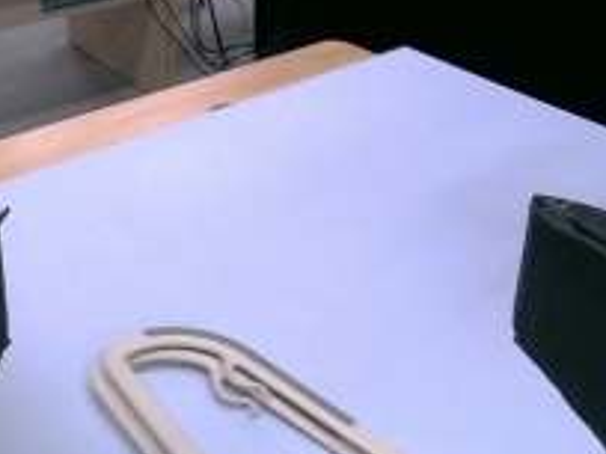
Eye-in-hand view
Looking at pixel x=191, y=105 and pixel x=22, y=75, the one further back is pixel x=22, y=75.
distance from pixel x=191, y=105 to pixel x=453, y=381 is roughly 38 centimetres
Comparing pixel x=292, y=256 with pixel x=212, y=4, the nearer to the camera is pixel x=292, y=256.
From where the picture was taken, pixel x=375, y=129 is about 60 centimetres away.
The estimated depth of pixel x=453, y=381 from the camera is 38 centimetres.
